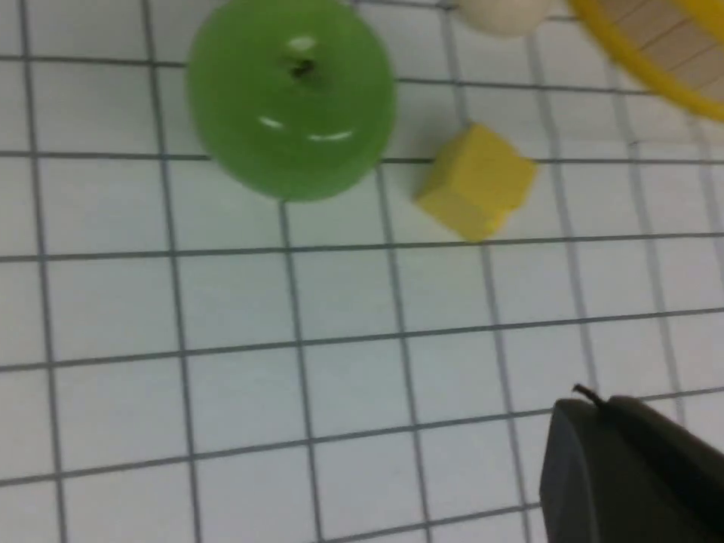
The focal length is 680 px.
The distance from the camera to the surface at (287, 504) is 27.1 cm.
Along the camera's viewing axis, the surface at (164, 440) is 25.8 cm out.
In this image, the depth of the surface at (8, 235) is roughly 24.9 cm.
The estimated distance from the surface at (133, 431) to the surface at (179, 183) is 9.9 cm.
